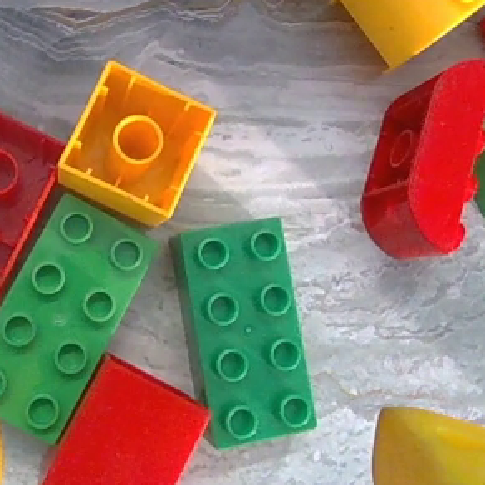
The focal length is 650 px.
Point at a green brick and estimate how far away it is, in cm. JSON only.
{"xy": [243, 328], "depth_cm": 19.0}
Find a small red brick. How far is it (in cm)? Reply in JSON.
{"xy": [127, 447], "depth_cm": 16.9}
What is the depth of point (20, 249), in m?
0.180
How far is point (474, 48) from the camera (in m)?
0.239
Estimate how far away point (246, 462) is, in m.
0.205
